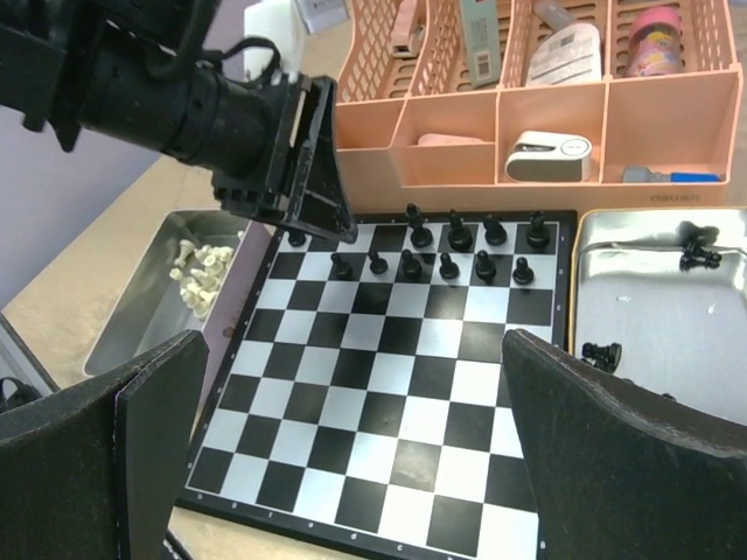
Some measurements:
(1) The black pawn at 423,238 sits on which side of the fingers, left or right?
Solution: The answer is right.
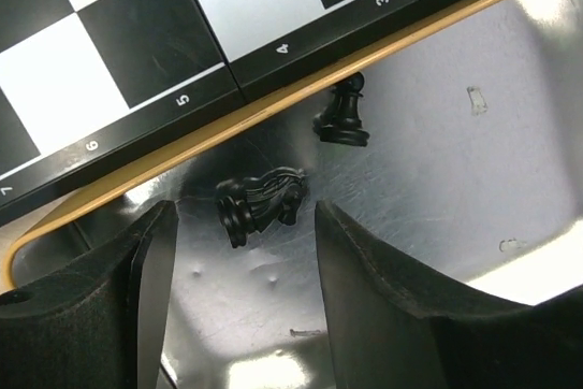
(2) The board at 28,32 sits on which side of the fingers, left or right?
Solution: The answer is left.
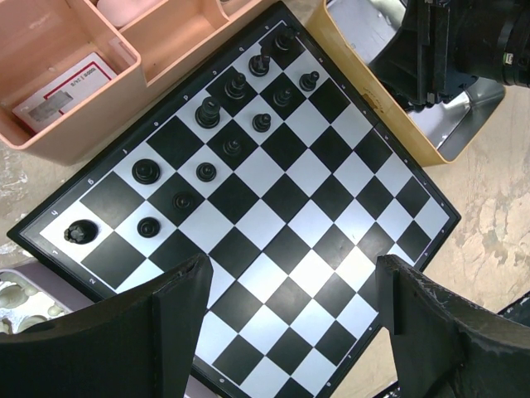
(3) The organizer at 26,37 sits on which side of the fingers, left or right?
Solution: The answer is left.
